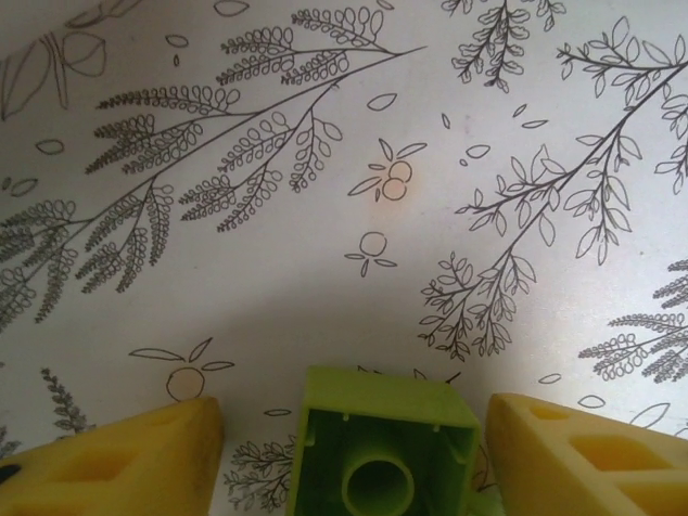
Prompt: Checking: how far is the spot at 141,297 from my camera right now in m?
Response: ~0.092 m

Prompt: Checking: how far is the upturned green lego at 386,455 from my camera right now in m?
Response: ~0.076 m

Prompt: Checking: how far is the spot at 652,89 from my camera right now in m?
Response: ~0.093 m

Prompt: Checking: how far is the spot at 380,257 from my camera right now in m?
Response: ~0.094 m

